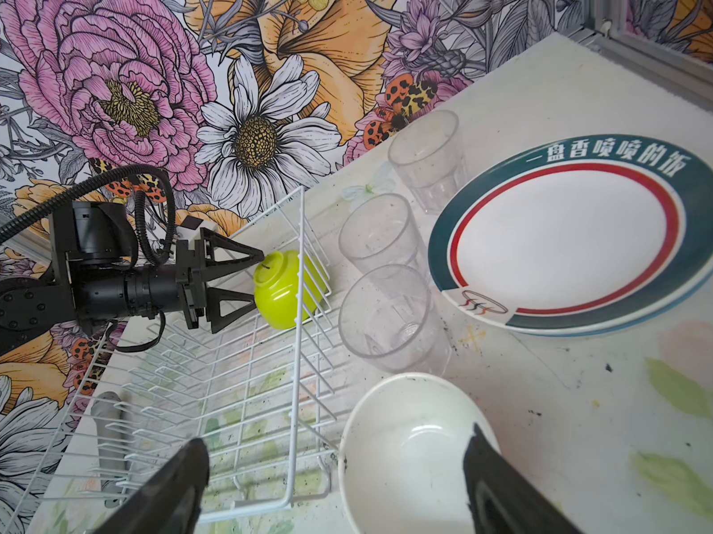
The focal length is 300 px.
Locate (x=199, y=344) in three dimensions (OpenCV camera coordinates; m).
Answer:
(-0.289, 0.133, 0.522)

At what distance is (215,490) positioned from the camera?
0.336m

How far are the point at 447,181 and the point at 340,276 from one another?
0.184 metres

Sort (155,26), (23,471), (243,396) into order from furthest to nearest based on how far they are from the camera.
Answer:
(23,471), (155,26), (243,396)

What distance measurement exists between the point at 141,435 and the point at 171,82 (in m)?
0.572

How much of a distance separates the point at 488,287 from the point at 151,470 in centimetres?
51.8

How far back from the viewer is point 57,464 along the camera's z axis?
0.596 m

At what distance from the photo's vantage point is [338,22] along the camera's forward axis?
0.483 meters

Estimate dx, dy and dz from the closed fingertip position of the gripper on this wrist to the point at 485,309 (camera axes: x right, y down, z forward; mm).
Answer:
(113, -21, 162)

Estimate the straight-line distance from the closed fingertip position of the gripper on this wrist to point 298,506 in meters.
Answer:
0.257

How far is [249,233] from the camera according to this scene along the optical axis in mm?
689

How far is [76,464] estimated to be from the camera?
524 millimetres

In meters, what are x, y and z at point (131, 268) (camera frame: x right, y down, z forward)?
(-0.266, 0.002, 0.335)

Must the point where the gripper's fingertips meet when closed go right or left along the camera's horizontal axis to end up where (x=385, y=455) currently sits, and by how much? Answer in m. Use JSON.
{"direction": "right", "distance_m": 0.032}

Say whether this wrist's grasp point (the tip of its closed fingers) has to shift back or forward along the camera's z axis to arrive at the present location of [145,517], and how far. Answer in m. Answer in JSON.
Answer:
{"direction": "back", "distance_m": 0.033}

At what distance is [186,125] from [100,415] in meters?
0.529

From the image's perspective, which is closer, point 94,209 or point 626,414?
point 626,414

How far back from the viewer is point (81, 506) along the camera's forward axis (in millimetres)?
451

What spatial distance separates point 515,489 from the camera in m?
0.069

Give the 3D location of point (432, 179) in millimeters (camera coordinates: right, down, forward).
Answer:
(85, -93, 356)

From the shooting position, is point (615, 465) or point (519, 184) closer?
point (615, 465)

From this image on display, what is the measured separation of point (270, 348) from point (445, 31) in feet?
1.765

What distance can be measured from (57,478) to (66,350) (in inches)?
11.13

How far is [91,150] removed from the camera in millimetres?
581

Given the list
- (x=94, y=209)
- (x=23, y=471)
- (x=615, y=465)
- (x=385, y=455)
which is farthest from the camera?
(x=23, y=471)

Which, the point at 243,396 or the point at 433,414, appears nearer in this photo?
the point at 433,414

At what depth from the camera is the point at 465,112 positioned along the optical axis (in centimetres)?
50.1
